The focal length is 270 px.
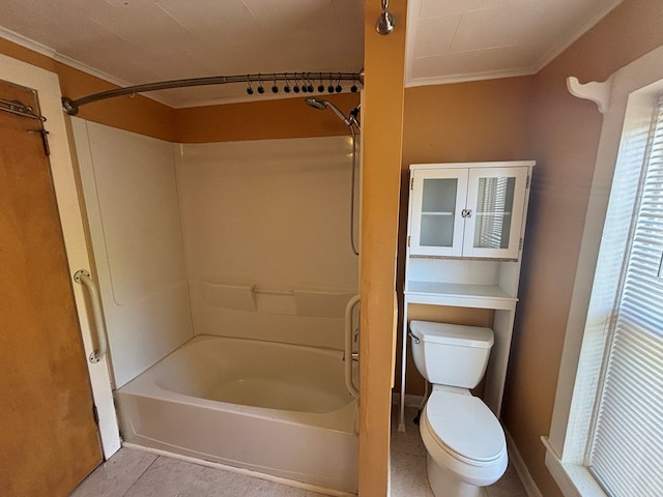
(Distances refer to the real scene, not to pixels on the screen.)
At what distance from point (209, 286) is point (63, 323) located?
0.92 m

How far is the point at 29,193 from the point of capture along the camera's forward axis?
49.5 inches

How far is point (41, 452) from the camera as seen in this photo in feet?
4.33

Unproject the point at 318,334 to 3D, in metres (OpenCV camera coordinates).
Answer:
(-0.10, 0.68, 2.15)

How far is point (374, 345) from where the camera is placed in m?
1.11

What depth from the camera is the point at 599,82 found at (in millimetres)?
1064

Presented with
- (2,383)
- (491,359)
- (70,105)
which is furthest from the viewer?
(491,359)

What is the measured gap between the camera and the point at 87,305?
4.97ft

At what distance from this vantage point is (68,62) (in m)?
1.42

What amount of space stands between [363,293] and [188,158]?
184 centimetres

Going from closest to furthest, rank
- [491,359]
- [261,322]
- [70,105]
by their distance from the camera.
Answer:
1. [70,105]
2. [491,359]
3. [261,322]

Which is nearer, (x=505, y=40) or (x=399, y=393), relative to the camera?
(x=505, y=40)

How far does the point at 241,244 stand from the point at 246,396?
1174mm

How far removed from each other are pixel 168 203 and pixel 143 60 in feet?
3.06

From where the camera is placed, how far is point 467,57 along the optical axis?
4.62 ft

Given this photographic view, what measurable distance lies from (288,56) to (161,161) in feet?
4.03

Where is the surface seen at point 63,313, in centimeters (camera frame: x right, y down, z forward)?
(-138, 33, 141)

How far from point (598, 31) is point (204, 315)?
112 inches

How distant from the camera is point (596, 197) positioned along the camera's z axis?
1062 millimetres

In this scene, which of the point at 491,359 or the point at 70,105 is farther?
the point at 491,359

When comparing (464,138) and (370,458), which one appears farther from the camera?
(464,138)

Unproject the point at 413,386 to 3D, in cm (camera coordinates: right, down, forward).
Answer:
(60, 101, 201)

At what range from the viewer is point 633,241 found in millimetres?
1000
